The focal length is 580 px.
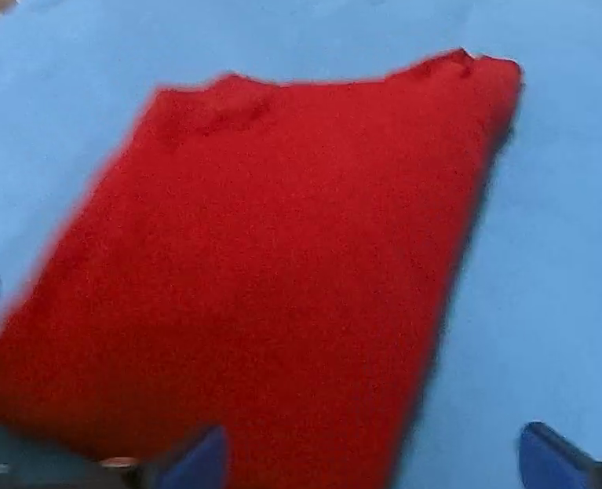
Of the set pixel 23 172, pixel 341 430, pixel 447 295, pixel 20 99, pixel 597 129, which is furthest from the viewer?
pixel 20 99

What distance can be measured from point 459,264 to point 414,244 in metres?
0.027

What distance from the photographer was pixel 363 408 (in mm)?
215

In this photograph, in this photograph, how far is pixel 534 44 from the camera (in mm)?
408

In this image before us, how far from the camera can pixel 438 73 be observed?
349 mm

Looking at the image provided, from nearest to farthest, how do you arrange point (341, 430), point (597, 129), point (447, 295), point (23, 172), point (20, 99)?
1. point (341, 430)
2. point (447, 295)
3. point (597, 129)
4. point (23, 172)
5. point (20, 99)

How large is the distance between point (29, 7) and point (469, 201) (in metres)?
0.724

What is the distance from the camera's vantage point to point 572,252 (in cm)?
26.5

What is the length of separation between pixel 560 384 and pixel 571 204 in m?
0.112

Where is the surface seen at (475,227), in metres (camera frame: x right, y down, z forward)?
(0.088, -0.010, 0.289)

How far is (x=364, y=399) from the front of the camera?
218 mm

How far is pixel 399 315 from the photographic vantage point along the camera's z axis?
24.1cm

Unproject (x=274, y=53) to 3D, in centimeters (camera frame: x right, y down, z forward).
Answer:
(-2.4, -15.8, 46.5)

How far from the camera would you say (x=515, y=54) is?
40.1cm

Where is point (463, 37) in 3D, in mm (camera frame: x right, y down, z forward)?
(124, -168, 433)

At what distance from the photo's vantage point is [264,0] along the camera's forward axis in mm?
559

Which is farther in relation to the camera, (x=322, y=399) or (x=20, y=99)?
(x=20, y=99)

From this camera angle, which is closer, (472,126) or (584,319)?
(584,319)

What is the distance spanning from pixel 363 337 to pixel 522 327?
7.2 centimetres

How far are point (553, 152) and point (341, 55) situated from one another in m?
0.194

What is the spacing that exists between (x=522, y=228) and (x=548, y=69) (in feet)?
0.550

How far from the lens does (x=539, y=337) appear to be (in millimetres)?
237

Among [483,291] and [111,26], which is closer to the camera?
[483,291]
